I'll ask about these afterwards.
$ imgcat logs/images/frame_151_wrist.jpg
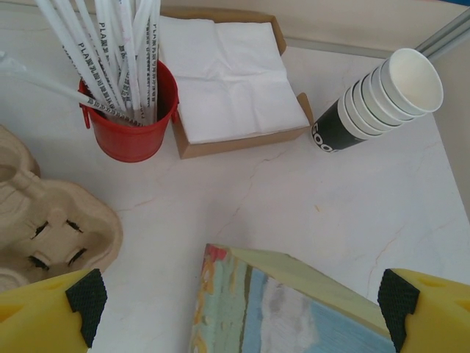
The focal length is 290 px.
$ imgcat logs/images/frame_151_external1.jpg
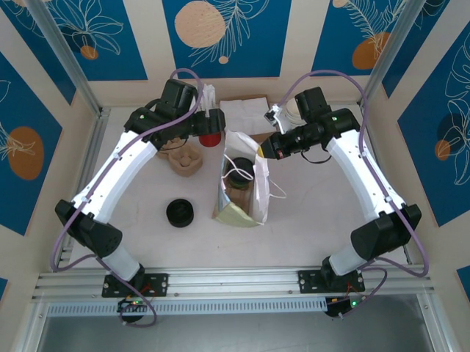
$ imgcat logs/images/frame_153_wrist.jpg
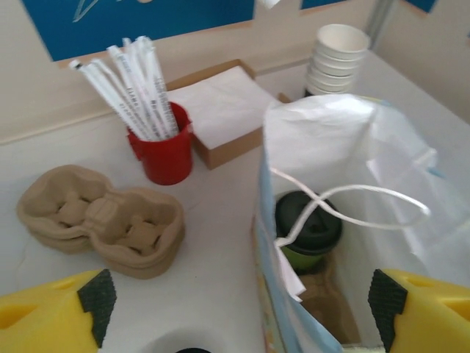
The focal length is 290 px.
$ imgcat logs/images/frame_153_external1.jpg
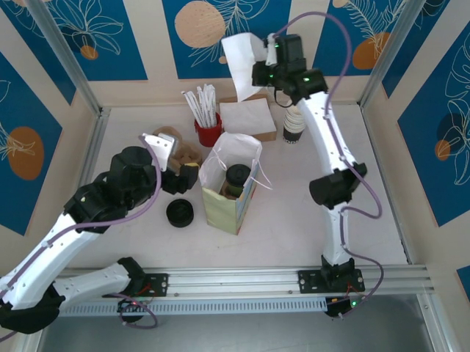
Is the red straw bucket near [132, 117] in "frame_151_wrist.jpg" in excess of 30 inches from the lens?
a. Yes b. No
b
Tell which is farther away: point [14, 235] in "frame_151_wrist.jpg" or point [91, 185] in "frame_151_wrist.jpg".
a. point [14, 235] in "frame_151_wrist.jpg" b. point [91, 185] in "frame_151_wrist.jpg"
b
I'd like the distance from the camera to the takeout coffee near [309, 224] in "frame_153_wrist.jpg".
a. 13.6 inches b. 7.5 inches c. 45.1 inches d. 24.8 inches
a
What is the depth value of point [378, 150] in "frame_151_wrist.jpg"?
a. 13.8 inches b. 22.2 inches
b
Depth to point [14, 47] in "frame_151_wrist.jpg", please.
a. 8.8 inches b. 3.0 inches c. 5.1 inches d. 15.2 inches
d
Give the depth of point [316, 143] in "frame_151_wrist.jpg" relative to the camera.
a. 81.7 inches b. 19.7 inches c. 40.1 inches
b
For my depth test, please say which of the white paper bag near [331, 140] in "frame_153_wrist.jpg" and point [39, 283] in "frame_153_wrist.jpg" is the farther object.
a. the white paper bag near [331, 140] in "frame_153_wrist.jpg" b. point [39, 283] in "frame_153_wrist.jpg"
b
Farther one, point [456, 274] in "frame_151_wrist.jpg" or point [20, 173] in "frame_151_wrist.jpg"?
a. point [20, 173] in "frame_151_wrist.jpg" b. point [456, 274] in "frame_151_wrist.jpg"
b
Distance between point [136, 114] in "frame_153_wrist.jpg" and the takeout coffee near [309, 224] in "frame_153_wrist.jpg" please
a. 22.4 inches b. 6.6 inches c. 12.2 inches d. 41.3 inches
c
